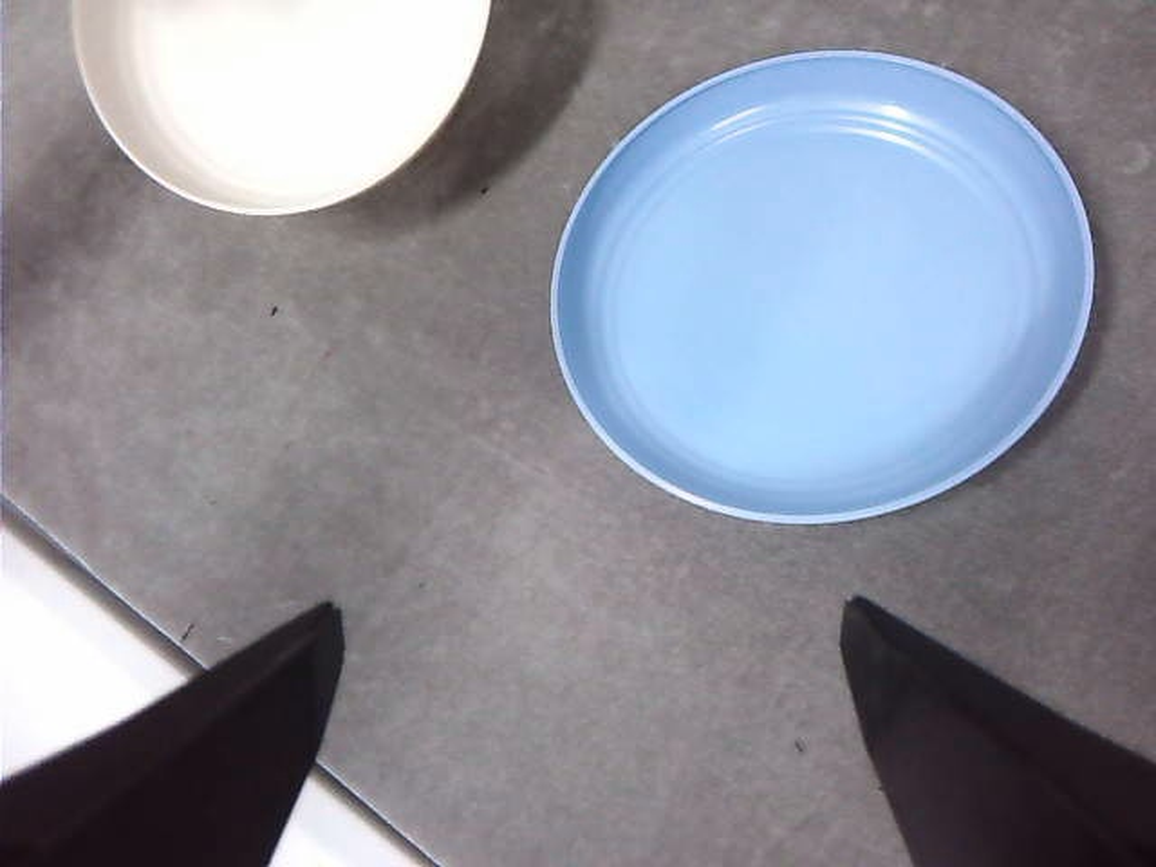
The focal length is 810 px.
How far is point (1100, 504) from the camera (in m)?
0.283
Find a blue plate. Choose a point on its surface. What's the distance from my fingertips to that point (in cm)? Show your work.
Where the fingertips would meet: at (598, 626), depth ≈ 12.3 cm
Blue plate: at (822, 279), depth ≈ 33.1 cm
Forward = object depth − fingertip depth = 33.1 − 12.3 = 20.8 cm
Right of the fingertips ≈ 9.2 cm
Down from the fingertips ≈ -9.1 cm
Distance = √(forward² + right² + down²) = √(20.8² + 9.2² + (-9.1)²) = 24.5 cm
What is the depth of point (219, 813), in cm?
8.9
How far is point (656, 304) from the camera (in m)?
0.346
